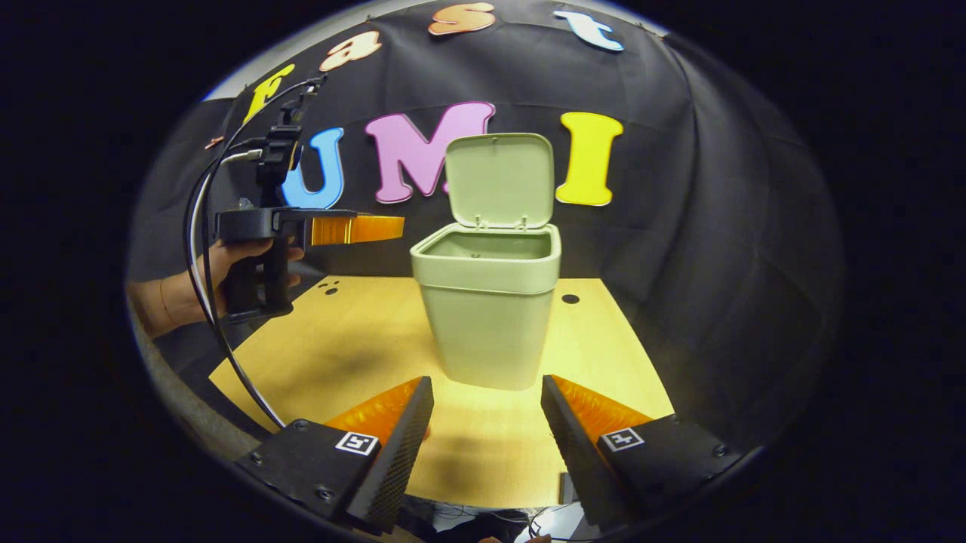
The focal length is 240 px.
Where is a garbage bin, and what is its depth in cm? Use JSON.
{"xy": [487, 302], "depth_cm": 29.4}
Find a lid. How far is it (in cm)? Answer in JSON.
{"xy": [498, 163], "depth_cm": 37.6}
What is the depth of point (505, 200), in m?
0.42
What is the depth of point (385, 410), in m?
0.10
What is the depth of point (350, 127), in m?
0.48
